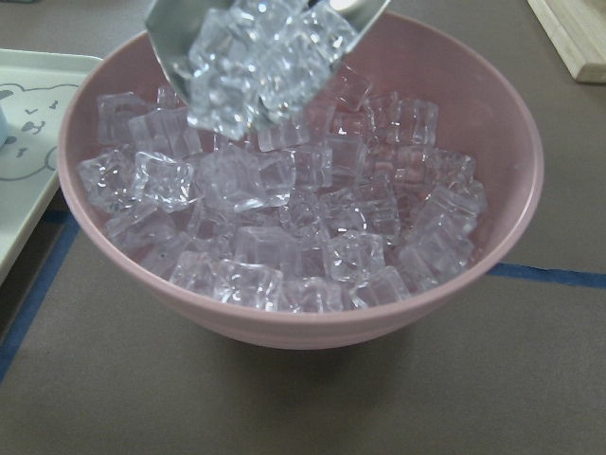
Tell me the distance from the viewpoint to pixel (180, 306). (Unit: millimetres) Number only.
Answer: 149
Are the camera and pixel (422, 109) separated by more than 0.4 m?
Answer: no
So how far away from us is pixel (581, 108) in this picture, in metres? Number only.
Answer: 0.356
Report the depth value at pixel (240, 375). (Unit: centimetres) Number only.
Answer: 21.6
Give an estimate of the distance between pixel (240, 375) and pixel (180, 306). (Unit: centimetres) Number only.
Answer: 8.1
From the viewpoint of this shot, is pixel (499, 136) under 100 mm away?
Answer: no
